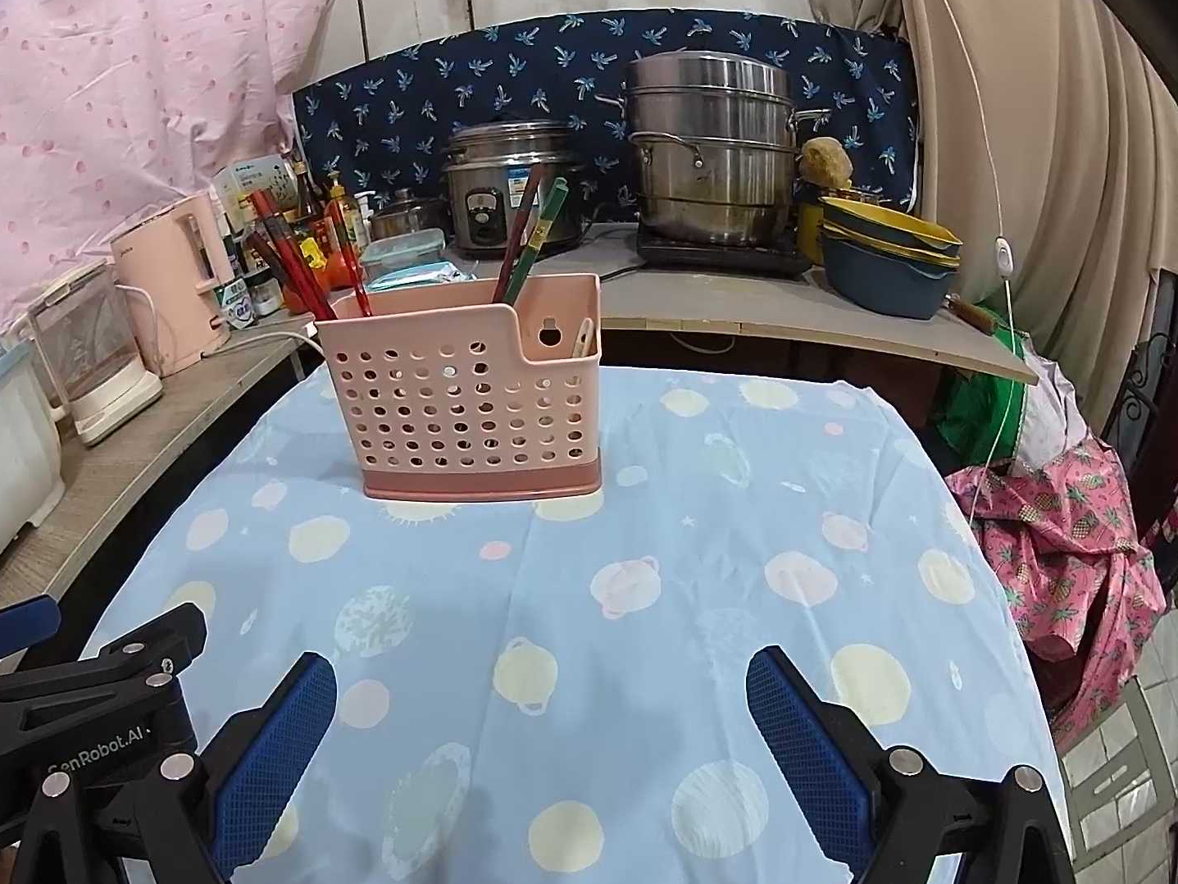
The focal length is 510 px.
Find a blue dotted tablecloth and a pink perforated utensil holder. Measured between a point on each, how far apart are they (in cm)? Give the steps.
Blue dotted tablecloth: at (623, 588), depth ≈ 29.6 cm
Pink perforated utensil holder: at (467, 391), depth ≈ 31.5 cm
Gap across the image ≈ 15.4 cm
Depth gap = 31.5 − 29.6 = 1.9 cm
Distance = √(gap across the image² + depth gap²) = √(15.4² + 1.9²) = 15.5 cm
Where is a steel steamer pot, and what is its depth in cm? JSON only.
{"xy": [713, 149], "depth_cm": 55.7}
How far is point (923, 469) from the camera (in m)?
0.358
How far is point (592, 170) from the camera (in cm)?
94.1
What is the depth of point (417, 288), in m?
0.328
